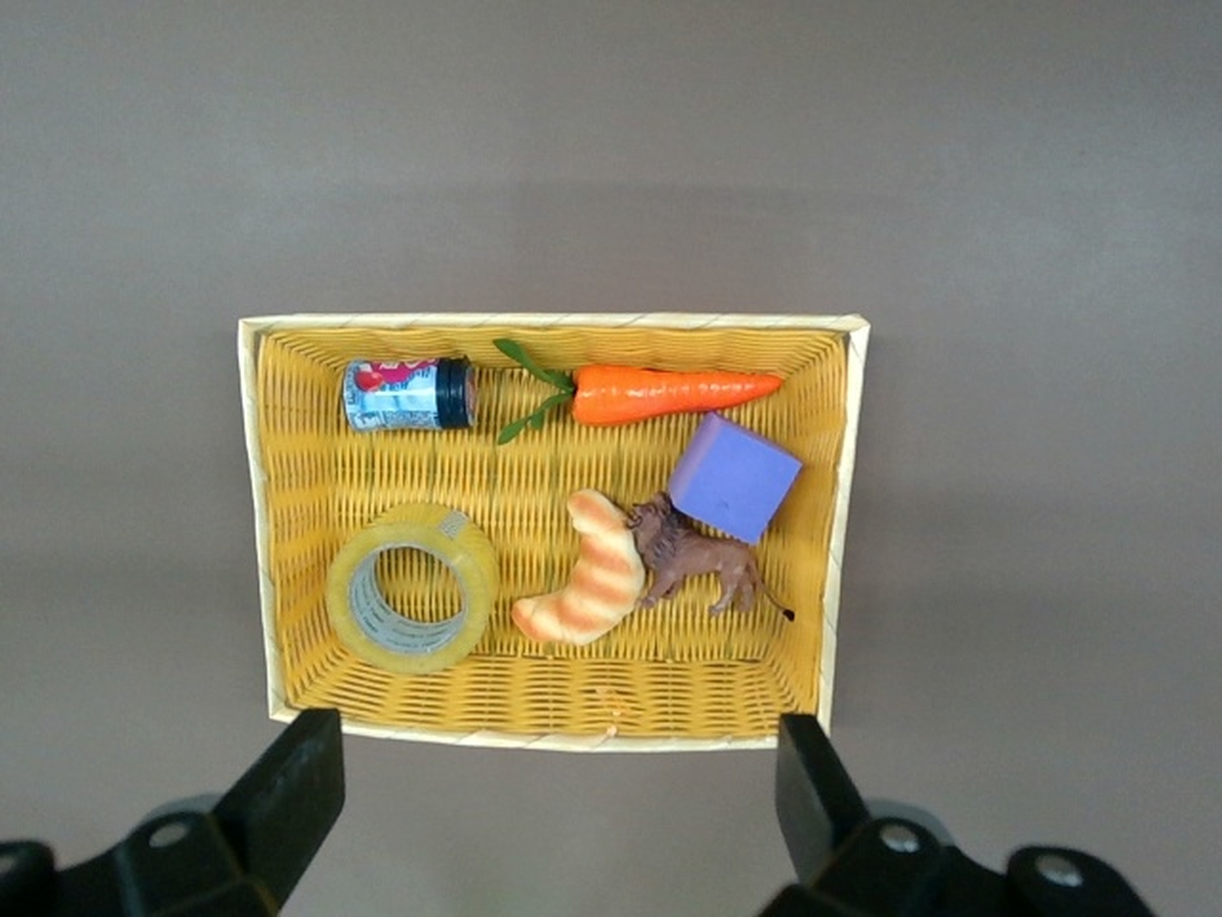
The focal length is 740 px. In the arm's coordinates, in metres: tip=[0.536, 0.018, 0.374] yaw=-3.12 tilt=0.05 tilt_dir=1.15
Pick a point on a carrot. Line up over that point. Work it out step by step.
Carrot: at (608, 396)
Going straight down, the gripper lands at: (607, 459)
Offset right in the image ≈ 0.002 m
Offset up in the image ≈ 0.048 m
Image right, in the arm's axes = (cos(yaw), sin(yaw)) = (cos(-3.12), sin(-3.12)) = (-1.000, -0.022)
Image up, in the arm's axes = (-sin(yaw), cos(yaw)) = (0.022, -1.000)
Move = offset right * image right + offset up * image up = 0.002 * (-1.000, -0.022) + 0.048 * (0.022, -1.000) = (-0.001, -0.048) m
New position = tip + move = (0.536, 0.018) + (-0.001, -0.048) = (0.535, -0.030) m
Distance to move = sqrt((-0.001)^2 + (-0.048)^2) = 0.048 m
Lined up before moving (within 0.02 m)? 0.048 >= 0.02, so no
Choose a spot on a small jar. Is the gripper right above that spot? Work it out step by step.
Small jar: at (396, 392)
Going straight down, the gripper lands at: (607, 459)
Offset right in the image ≈ -0.133 m
Offset up in the image ≈ 0.053 m
Image right, in the arm's axes = (cos(yaw), sin(yaw)) = (cos(-3.12), sin(-3.12)) = (-1.000, -0.022)
Image up, in the arm's axes = (-sin(yaw), cos(yaw)) = (0.022, -1.000)
Move = offset right * image right + offset up * image up = -0.133 * (-1.000, -0.022) + 0.053 * (0.022, -1.000) = (0.134, -0.050) m
New position = tip + move = (0.536, 0.018) + (0.134, -0.050) = (0.670, -0.032) m
Distance to move = sqrt(0.134^2 + (-0.050)^2) = 0.143 m
Lined up (within 0.02 m)? 0.143 >= 0.02, so no
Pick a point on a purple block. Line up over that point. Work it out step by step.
Purple block: at (732, 478)
Going straight down, the gripper lands at: (607, 459)
Offset right in the image ≈ 0.080 m
Offset up in the image ≈ -0.003 m
Image right, in the arm's axes = (cos(yaw), sin(yaw)) = (cos(-3.12), sin(-3.12)) = (-1.000, -0.022)
Image up, in the arm's axes = (-sin(yaw), cos(yaw)) = (0.022, -1.000)
Move = offset right * image right + offset up * image up = 0.080 * (-1.000, -0.022) + (-0.003) * (0.022, -1.000) = (-0.080, 0.001) m
New position = tip + move = (0.536, 0.018) + (-0.080, 0.001) = (0.456, 0.019) m
Distance to move = sqrt((-0.080)^2 + 0.001^2) = 0.080 m
Lined up before moving (within 0.02 m)? 0.080 >= 0.02, so no
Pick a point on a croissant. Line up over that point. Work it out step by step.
Croissant: at (575, 616)
Going straight down, the gripper lands at: (607, 459)
Offset right in the image ≈ -0.023 m
Offset up in the image ≈ -0.106 m
Image right, in the arm's axes = (cos(yaw), sin(yaw)) = (cos(-3.12), sin(-3.12)) = (-1.000, -0.022)
Image up, in the arm's axes = (-sin(yaw), cos(yaw)) = (0.022, -1.000)
Move = offset right * image right + offset up * image up = -0.023 * (-1.000, -0.022) + (-0.106) * (0.022, -1.000) = (0.021, 0.107) m
New position = tip + move = (0.536, 0.018) + (0.021, 0.107) = (0.557, 0.125) m
Distance to move = sqrt(0.021^2 + 0.107^2) = 0.109 m
Lined up before moving (within 0.02 m)? 0.109 >= 0.02, so no
